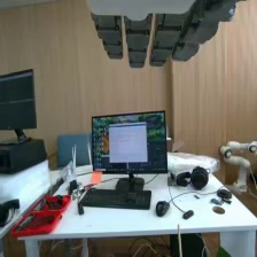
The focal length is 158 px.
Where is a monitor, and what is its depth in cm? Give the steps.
Pixel: (128, 144)
Edges: (93, 152), (166, 149)
Apparent size = sqrt((166 - 93)^2 + (152 - 149)^2) = 73 px
True size: about 52.9 cm
Distance from the camera = focal length * true size / apparent size = 158 * 52.9 / 73 = 114.5 cm
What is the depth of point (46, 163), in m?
1.344
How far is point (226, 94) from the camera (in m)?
2.570
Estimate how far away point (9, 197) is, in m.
1.009
